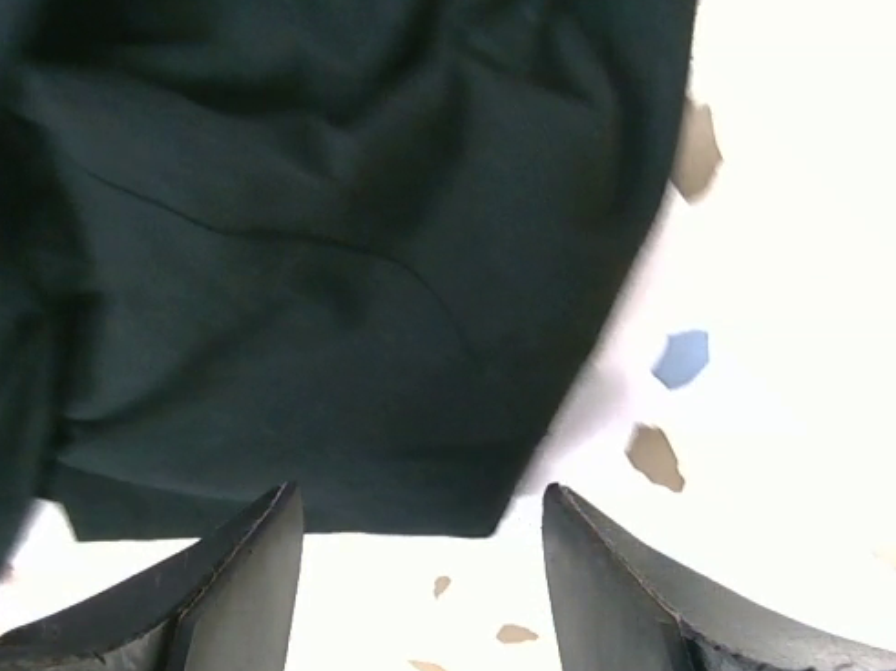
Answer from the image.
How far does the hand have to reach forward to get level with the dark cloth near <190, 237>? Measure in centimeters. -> 3.9
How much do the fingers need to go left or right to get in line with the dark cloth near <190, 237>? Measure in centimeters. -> 4.7 to the left
